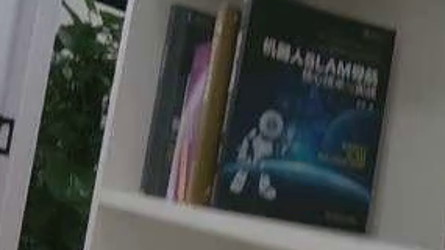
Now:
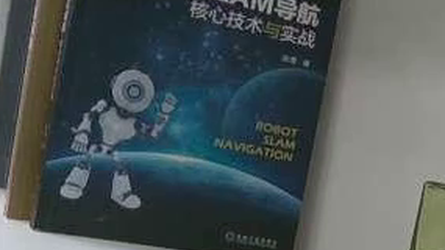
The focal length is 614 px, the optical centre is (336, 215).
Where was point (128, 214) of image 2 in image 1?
[269, 200]
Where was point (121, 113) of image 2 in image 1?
[264, 138]
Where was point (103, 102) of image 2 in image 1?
[254, 131]
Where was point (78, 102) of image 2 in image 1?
[240, 132]
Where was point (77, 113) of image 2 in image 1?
[239, 138]
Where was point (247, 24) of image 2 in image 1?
[335, 82]
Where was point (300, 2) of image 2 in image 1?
[366, 67]
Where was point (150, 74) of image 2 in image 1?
[281, 114]
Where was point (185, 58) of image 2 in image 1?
[300, 104]
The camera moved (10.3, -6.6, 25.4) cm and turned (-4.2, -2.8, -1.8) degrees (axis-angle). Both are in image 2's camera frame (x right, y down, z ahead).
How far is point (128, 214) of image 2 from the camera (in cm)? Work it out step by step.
Same point in image 1: (269, 200)
Lens distortion: small
Corrected for the turn = (269, 200) rotated by (4.2, 2.8, 1.8) degrees = (300, 153)
Parallax in x = 300 - 128 = 172 px
Pixels from centre = 300 - 336 = -36 px
Depth = (focal length * move right - pixels from centre * move ahead) / parallax = (614 * 10.3 - (-36) * 25.4) / 172 = (6324.2 - (-914.4)) / 172 = 7238.6 / 172 = 42.1 cm
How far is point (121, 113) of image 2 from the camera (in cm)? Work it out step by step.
Same point in image 1: (264, 138)
Lens distortion: small
Corrected for the turn = (264, 138) rotated by (4.2, 2.8, 1.8) degrees = (297, 90)
Parallax in x = 297 - 121 = 176 px
Pixels from centre = 297 - 336 = -39 px
Depth = (focal length * move right - pixels from centre * move ahead) / parallax = (614 * 10.3 - (-39) * 25.4) / 176 = (6324.2 - (-990.6)) / 176 = 7314.8 / 176 = 41.6 cm
